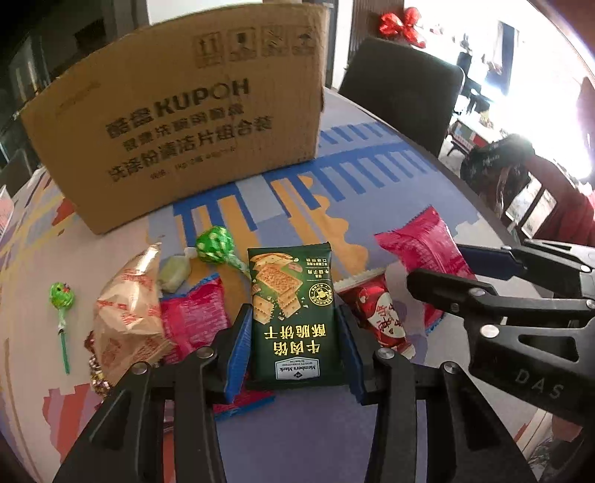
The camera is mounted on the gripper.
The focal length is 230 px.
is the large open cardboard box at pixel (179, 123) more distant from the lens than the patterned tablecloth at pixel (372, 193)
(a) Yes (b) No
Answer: (b) No
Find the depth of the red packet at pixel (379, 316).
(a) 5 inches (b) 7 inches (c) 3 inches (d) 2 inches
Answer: (a) 5 inches
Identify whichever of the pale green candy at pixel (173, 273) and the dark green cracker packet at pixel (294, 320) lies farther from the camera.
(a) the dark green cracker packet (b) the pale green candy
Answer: (b) the pale green candy
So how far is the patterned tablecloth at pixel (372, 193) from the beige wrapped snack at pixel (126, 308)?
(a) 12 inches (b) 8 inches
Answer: (b) 8 inches
